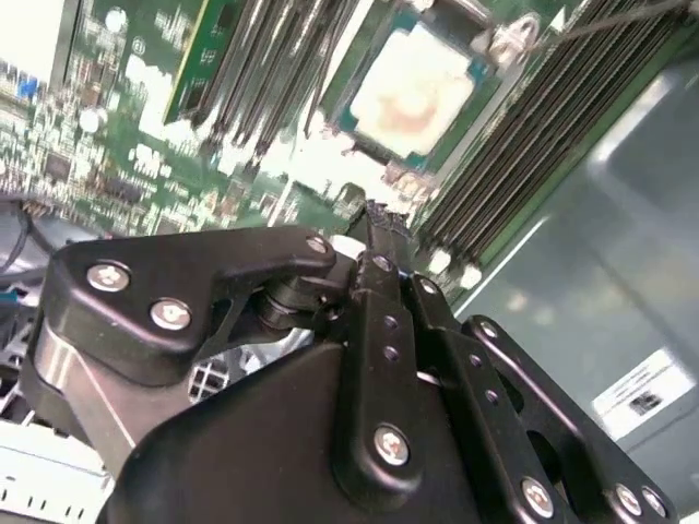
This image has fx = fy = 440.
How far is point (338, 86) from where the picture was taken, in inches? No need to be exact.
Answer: ~7 inches
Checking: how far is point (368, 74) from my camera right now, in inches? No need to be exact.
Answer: ~7 inches
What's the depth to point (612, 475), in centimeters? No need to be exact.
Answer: ~9 centimeters
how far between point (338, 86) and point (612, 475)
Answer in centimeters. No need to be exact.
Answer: ~17 centimeters
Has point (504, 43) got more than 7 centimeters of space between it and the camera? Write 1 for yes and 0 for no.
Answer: 1
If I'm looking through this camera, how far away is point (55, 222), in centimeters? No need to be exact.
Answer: ~23 centimeters
